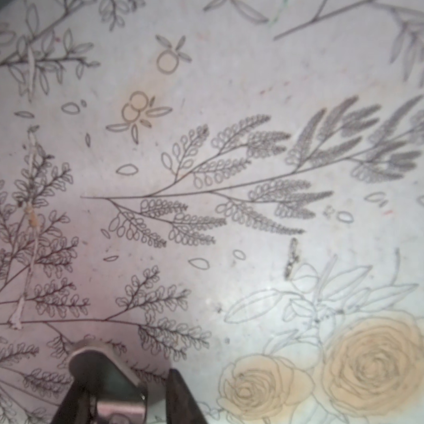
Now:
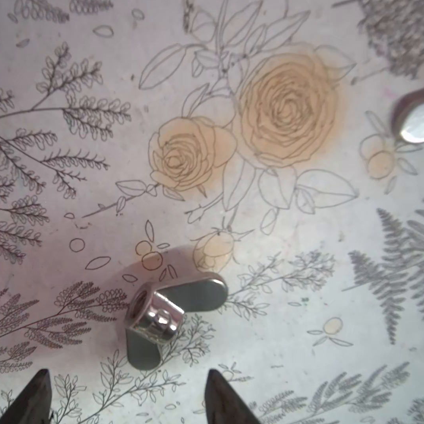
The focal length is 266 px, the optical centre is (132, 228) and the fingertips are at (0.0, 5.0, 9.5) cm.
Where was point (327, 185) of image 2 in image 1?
out of view
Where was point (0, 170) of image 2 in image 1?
[58, 368]
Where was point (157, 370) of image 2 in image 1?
out of view
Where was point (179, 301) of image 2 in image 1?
out of view
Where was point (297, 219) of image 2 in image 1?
out of view
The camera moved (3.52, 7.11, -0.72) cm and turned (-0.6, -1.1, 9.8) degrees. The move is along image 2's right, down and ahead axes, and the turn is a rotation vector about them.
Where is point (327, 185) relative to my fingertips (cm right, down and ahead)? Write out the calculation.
Same point in image 1: out of view, so can't triangulate
Estimated depth ≈ 10.5 cm
Right of the camera = (x - centre x) × depth / focal length = (327 - 132) × 10.5 / 266 = 7.7 cm
Down from the camera = (y - centre y) × depth / focal length = (185 - 228) × 10.5 / 266 = -1.7 cm
From the fingertips = (right, down, depth) - fingertips = (7.7, -1.7, 10.5) - (0.0, 5.0, 9.5) = (7.7, -6.7, 1.0) cm
If I closed now, would that point be between the fingertips? no
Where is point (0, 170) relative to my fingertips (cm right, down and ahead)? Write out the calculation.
Same point in image 1: (58, 368)
Lens distortion: small
Without the rotation = (58, 368) rotated by (0.6, 1.1, -9.8) degrees = (88, 374)
Parallax in y = 374 - 170 = 204 px
Pixels from centre = 374 - 228 = 146 px
Depth = (focal length × move down - pixels from centre × move ahead) / parallax = (266 × 7.11 - 146 × (-0.72)) / 204 = (1891.26 - (-105.12)) / 204 = 1996.38 / 204 = 9.8 cm
Right of the camera = (x - centre x) × depth / focal length = (0 - 132) × 9.8 / 266 = -4.9 cm
Down from the camera = (y - centre y) × depth / focal length = (170 - 228) × 9.8 / 266 = -2.1 cm
From the fingertips = (right, down, depth) - fingertips = (-4.9, -2.1, 9.8) - (0.0, 5.0, 9.5) = (-4.9, -7.1, 0.3) cm
If I closed now, would that point be between the fingertips? no
